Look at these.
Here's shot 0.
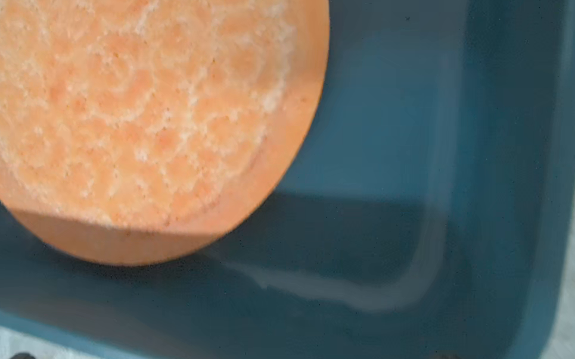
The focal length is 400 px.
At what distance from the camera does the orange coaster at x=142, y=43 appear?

195mm

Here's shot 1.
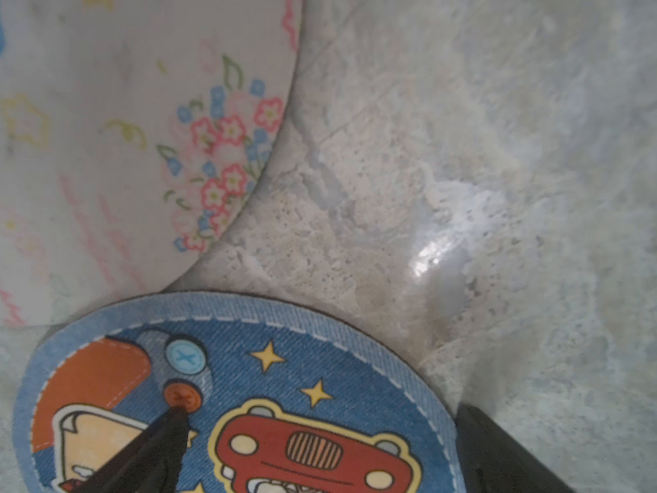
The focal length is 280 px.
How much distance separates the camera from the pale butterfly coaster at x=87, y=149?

68mm

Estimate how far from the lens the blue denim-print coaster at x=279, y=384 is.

82mm

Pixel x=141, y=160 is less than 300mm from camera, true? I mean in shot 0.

yes

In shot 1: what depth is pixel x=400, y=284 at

77mm

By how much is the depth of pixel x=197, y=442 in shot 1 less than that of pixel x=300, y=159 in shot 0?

125mm

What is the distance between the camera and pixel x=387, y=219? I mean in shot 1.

72mm

